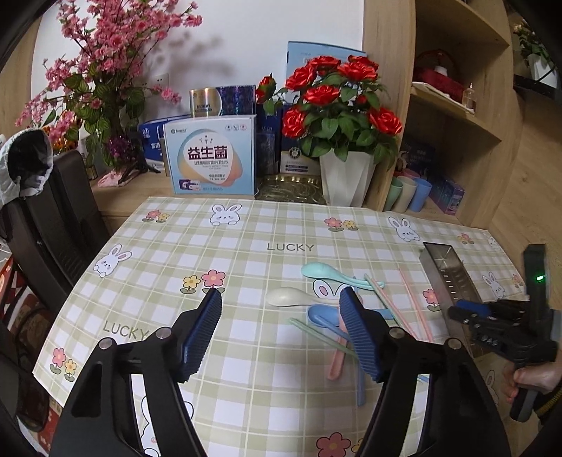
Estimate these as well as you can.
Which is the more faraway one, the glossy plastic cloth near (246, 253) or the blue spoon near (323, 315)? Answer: glossy plastic cloth
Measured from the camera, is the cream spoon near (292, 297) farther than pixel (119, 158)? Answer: Nope
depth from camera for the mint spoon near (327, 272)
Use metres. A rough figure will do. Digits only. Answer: 0.38
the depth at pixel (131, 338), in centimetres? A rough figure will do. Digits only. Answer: 24
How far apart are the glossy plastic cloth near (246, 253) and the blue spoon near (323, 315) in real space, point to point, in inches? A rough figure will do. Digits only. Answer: 8
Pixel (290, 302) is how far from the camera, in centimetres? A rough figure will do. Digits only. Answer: 32
